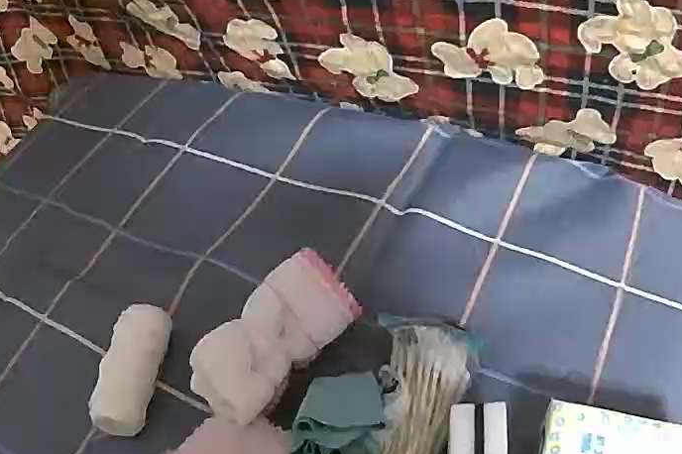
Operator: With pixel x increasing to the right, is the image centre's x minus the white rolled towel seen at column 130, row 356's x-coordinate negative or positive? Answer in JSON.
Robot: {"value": "positive"}
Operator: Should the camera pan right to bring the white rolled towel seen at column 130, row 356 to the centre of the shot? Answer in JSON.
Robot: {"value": "no"}
